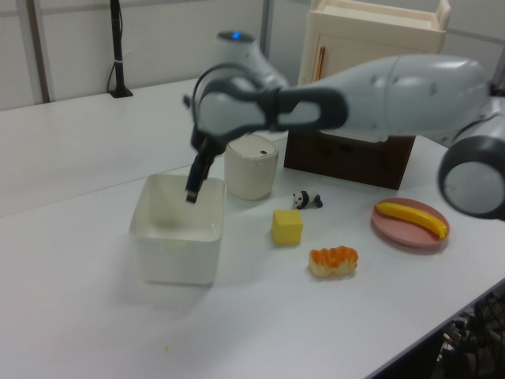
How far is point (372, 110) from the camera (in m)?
0.661
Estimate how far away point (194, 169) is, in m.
0.934
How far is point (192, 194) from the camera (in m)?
0.987
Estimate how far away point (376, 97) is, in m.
0.652
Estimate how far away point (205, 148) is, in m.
0.939
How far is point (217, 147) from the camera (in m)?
0.941
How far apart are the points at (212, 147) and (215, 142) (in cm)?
1.2
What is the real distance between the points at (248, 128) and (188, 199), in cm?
30.3
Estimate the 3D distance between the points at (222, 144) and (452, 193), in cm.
47.8
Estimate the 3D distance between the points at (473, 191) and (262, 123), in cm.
31.1
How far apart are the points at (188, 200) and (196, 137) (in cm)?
13.9
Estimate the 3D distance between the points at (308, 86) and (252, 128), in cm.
11.0
